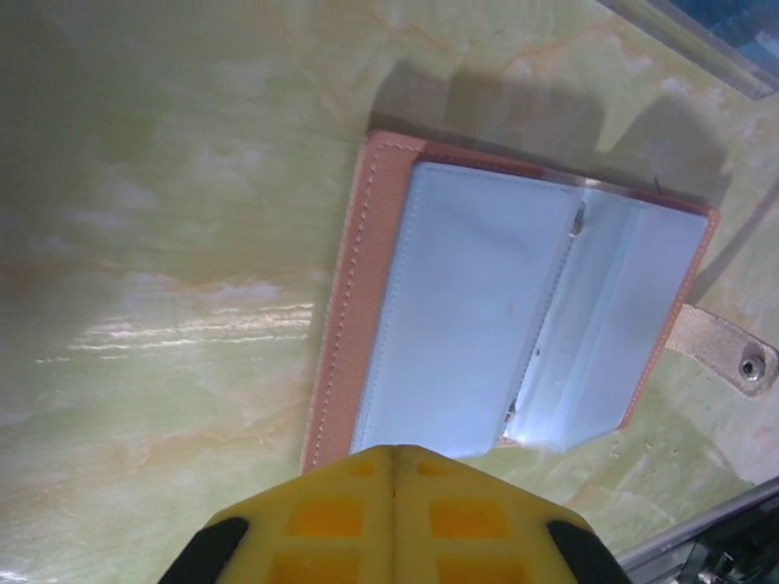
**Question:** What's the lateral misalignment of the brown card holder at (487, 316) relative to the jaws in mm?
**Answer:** right 27

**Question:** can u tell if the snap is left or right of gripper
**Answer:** right

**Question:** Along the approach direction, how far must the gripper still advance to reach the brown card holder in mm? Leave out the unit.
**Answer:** 53

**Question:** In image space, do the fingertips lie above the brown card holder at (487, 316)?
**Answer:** no

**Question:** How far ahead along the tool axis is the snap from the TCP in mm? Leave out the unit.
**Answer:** 89

